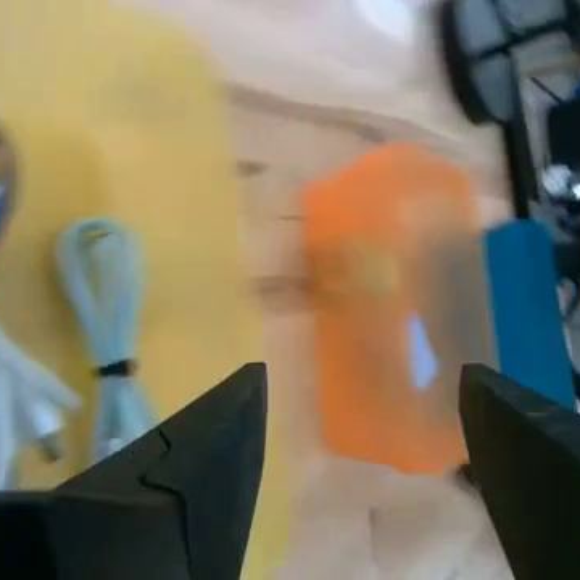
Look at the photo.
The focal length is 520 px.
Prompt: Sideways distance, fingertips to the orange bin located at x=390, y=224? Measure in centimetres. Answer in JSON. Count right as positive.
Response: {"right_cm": 3}

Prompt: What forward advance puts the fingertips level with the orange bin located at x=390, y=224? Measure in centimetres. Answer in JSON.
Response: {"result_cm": 18}

